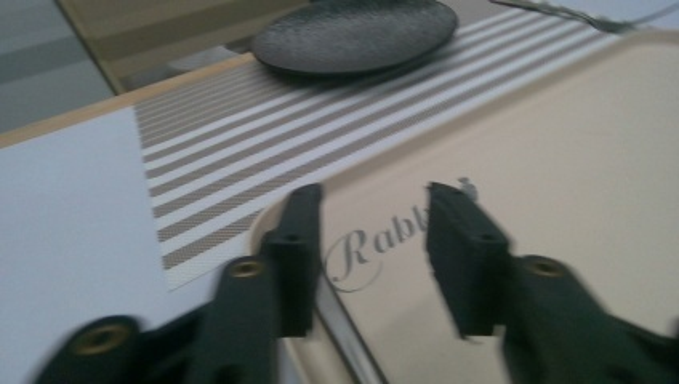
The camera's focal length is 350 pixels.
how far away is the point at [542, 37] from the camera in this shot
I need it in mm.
332 millimetres
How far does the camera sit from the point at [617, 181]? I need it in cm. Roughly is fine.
19 centimetres
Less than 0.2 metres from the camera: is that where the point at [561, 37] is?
no
